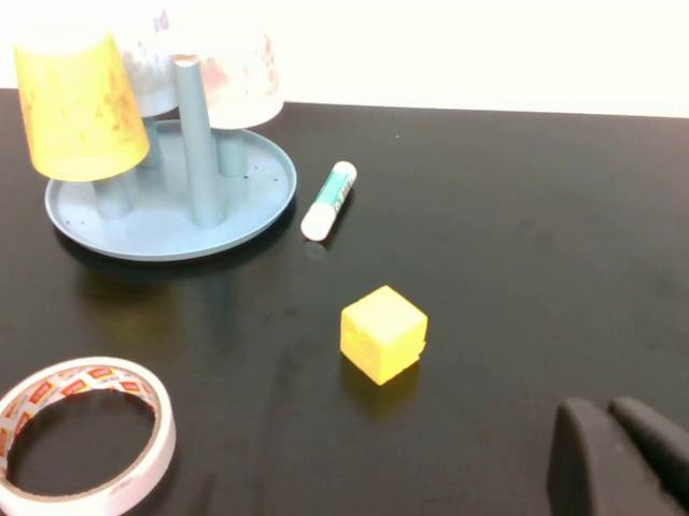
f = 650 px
What is the depth value of the spot at (65, 375)? -> 37.9 cm
What is the depth value of the spot at (570, 138)? -> 65.9 cm
What is the depth value of the stand seen at (259, 204)? -> 54.4 cm
What is the depth value of the spot at (389, 395)? -> 39.7 cm
